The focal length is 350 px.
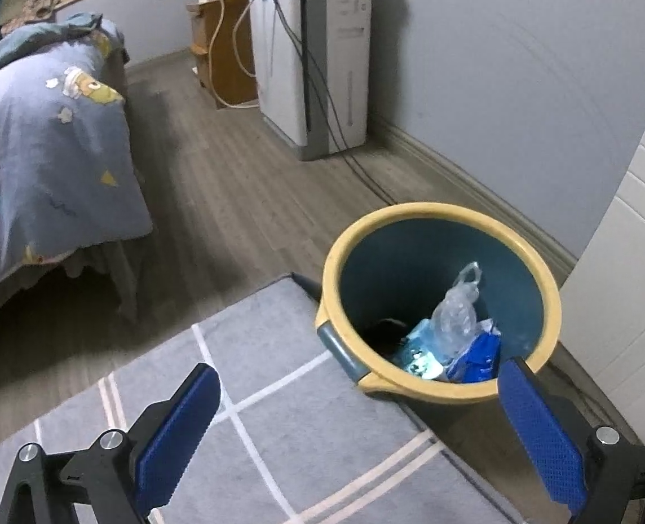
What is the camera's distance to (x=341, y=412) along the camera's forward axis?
0.944ft

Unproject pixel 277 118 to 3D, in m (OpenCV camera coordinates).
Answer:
(-0.158, -0.472, 1.073)

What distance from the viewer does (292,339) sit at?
34.3 centimetres

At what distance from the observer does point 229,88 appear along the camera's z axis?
1350mm

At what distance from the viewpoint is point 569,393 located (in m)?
0.475

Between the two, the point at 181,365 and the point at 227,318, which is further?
the point at 227,318

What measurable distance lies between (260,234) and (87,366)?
498 millimetres

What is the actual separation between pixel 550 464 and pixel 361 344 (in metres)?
0.238

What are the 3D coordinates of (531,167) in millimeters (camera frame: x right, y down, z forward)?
(442, -206, 624)

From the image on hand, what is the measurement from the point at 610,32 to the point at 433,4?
449 mm

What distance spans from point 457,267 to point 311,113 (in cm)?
66.2

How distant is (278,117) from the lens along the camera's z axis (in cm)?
107.3

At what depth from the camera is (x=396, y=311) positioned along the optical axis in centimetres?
52.6

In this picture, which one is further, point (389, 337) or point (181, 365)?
point (389, 337)

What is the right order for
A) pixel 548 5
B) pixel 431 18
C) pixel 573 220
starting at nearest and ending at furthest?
pixel 548 5
pixel 573 220
pixel 431 18

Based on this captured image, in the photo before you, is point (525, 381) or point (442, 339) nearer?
point (525, 381)

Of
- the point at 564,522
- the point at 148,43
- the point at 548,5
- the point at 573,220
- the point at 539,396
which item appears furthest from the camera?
the point at 148,43

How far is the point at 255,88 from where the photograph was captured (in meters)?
1.389

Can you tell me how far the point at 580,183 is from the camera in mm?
527

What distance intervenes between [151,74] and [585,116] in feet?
8.950

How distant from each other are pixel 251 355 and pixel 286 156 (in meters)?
0.837

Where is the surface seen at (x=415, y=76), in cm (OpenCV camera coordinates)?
(24.0, -50.7, 82.4)

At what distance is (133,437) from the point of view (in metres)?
0.070
